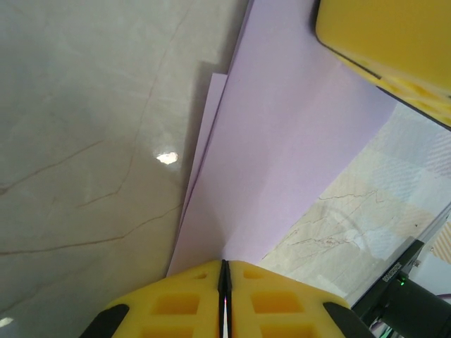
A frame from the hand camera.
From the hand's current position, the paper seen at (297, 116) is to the right.
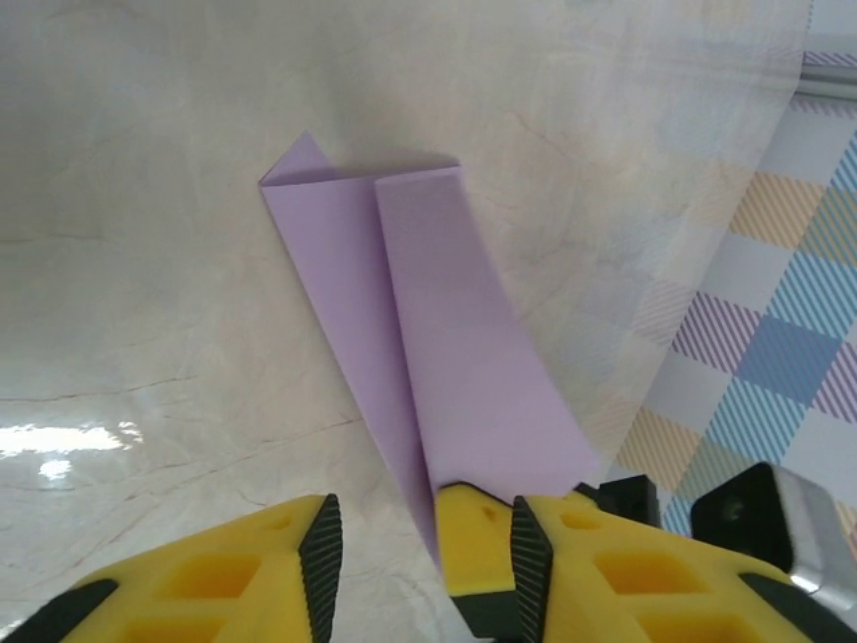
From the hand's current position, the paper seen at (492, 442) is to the right.
